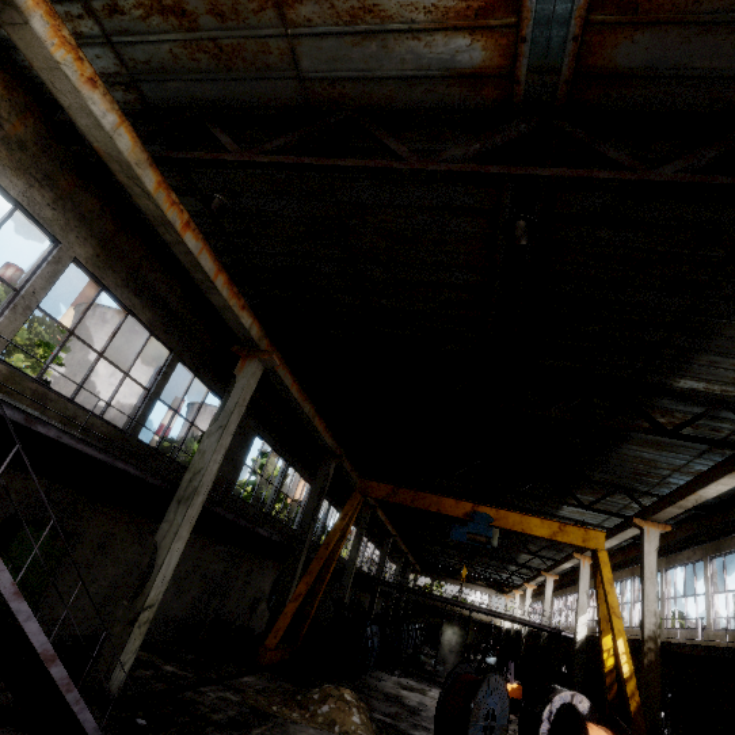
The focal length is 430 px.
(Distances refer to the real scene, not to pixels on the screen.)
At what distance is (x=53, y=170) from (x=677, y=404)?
15605 millimetres

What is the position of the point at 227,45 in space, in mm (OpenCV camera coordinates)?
(-2102, -4848, 6966)

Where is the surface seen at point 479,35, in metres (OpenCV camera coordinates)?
(1.50, -4.36, 5.89)

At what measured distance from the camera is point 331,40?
647 cm

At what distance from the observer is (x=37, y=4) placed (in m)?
5.67

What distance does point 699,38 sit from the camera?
17.0ft

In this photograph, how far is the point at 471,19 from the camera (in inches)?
227

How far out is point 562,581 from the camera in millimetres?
38904

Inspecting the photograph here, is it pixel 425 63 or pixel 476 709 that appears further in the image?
pixel 476 709

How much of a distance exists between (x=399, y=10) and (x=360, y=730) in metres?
13.8

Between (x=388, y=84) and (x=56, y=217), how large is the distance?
281 inches

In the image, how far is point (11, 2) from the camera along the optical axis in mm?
5455

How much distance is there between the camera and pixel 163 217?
8030mm

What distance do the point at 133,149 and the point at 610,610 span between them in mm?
16919

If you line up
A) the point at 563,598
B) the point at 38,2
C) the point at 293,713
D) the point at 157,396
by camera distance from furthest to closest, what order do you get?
the point at 563,598, the point at 157,396, the point at 293,713, the point at 38,2

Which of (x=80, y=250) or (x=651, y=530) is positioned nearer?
(x=80, y=250)

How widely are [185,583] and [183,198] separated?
1226cm

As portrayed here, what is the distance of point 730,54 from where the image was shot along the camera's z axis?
520 centimetres

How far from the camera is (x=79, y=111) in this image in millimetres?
6546

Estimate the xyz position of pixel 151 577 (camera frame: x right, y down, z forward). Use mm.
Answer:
(-4435, 4358, 8995)

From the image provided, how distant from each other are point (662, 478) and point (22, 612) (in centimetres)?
1832

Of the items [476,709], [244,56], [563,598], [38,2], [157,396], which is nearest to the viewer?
[38,2]

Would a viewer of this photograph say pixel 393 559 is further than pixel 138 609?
Yes
